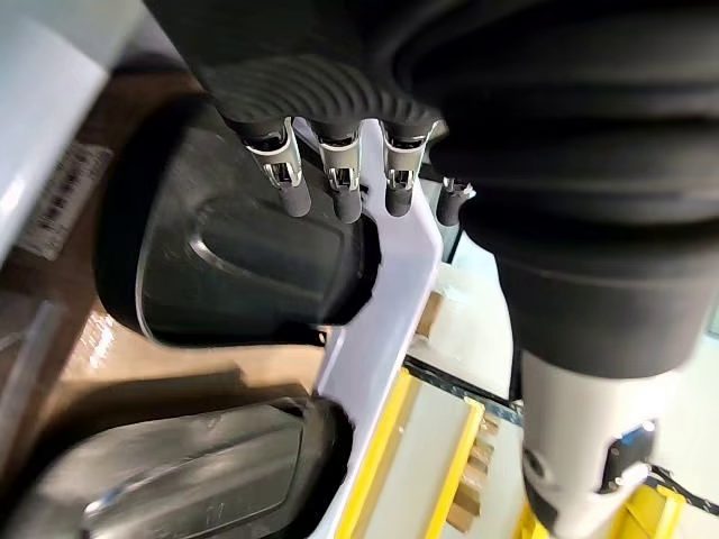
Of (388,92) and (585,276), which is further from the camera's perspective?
(388,92)

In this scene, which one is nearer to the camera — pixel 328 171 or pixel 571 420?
pixel 571 420

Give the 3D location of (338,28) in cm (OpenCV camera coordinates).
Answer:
(-0.5, -4.5, 6.1)

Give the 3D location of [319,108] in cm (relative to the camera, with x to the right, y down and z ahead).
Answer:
(-1.1, -4.3, 8.4)

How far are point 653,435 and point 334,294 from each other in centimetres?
34.3

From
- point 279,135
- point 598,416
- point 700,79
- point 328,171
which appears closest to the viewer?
point 700,79

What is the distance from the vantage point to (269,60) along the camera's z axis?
71 mm

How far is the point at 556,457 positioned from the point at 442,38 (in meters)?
0.078

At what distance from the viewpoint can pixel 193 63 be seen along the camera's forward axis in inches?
2.98

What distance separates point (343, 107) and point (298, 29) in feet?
0.067

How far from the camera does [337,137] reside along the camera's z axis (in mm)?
133

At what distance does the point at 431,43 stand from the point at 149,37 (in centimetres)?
17.9

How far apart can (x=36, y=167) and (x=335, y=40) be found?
16.2 cm

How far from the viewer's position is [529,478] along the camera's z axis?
0.079 meters

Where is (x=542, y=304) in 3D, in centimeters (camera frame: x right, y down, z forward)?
(3.1, 0.3, 6.2)

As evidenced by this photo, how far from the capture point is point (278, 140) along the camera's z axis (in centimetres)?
12.5

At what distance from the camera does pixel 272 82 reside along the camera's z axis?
78 millimetres

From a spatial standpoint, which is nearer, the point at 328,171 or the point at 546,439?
the point at 546,439

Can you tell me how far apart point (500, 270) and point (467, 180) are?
1.9 centimetres

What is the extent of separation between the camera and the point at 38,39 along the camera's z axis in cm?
13.2

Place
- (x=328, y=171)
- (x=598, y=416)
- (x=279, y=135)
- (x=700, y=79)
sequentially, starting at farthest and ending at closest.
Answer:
1. (x=328, y=171)
2. (x=279, y=135)
3. (x=598, y=416)
4. (x=700, y=79)

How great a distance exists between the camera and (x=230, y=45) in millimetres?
69

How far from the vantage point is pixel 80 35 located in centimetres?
14.3
